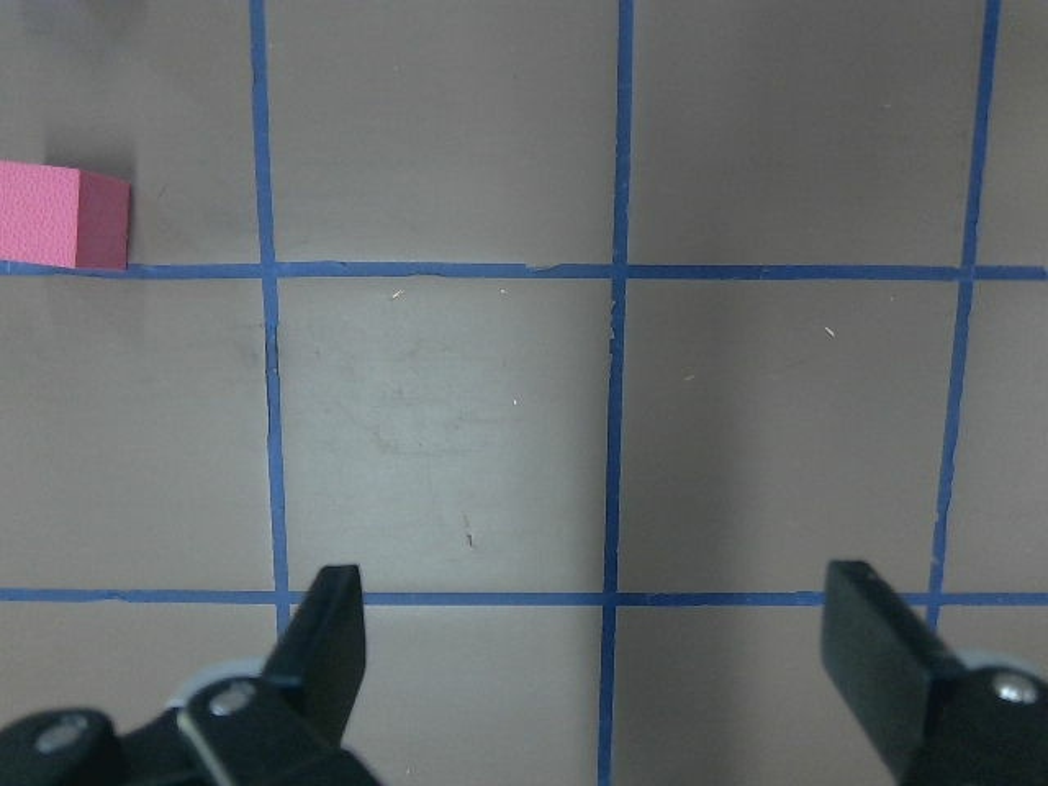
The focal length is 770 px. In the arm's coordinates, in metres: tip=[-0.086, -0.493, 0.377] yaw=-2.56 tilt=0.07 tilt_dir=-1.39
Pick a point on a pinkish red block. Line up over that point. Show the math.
Pinkish red block: pixel (63, 216)
Spot straight below the gripper: (551, 371)
Error right in the image ≈ -0.293 m
Error up in the image ≈ 0.105 m
Image right, in the arm's axes = (cos(yaw), sin(yaw)) = (cos(-2.56), sin(-2.56)) = (-0.836, -0.549)
Image up, in the arm's axes = (-sin(yaw), cos(yaw)) = (0.549, -0.836)
Move = error right × image right + error up × image up = -0.293 × (-0.836, -0.549) + 0.105 × (0.549, -0.836) = (0.303, 0.073) m
New position = tip + move = (-0.086, -0.493) + (0.303, 0.073) = (0.217, -0.420) m
Length of the move = √(0.303² + 0.073²) = 0.312 m
Lined up already (within 0.02 m)? 0.312 ≥ 0.02, so no
